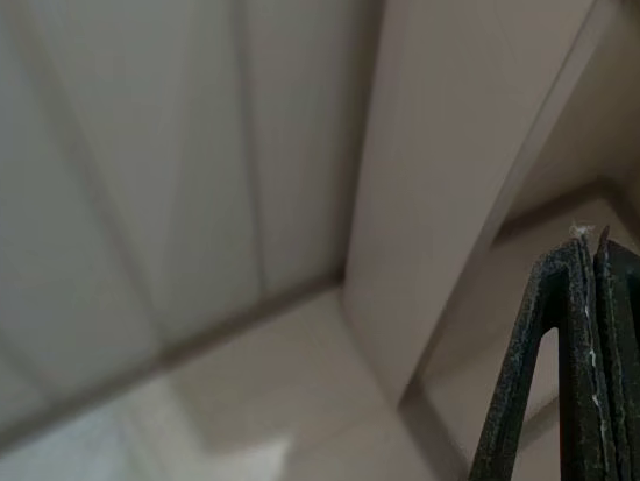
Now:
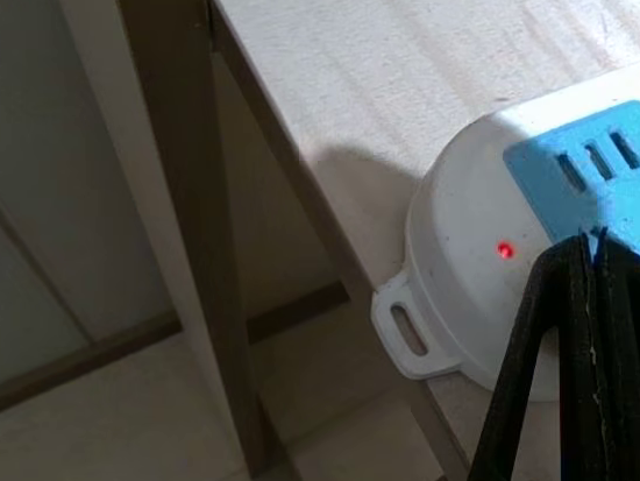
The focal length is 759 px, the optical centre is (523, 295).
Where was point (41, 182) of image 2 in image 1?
[283, 148]
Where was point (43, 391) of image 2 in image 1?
[223, 343]
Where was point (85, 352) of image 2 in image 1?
[261, 306]
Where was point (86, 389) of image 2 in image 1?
[256, 341]
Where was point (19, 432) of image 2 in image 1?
[207, 376]
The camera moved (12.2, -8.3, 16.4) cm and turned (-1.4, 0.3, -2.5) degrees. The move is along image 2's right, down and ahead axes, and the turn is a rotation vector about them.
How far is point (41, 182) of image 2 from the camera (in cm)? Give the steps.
Same point in image 1: (283, 148)
Lens distortion: small
Corrected for the turn = (283, 148) rotated by (1.4, -0.3, 2.5) degrees = (284, 118)
Disparity in x = 284 - 41 = 243 px
Pixels from centre = 284 - 523 = -239 px
Depth = (focal length * move right - pixels from centre * move ahead) / disparity = (759 * 12.2 - (-239) * 16.4) / 243 = (9259.8 - (-3919.6)) / 243 = 13179.4 / 243 = 54.2 cm
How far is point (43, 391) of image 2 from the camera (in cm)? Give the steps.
Same point in image 1: (223, 343)
Lens distortion: small
Corrected for the turn = (223, 343) rotated by (1.4, -0.3, 2.5) degrees = (217, 311)
Disparity in x = 217 - 43 = 174 px
Pixels from centre = 217 - 523 = -306 px
Depth = (focal length * move right - pixels from centre * move ahead) / disparity = (759 * 12.2 - (-306) * 16.4) / 174 = (9259.8 - (-5018.4)) / 174 = 14278.2 / 174 = 82.1 cm
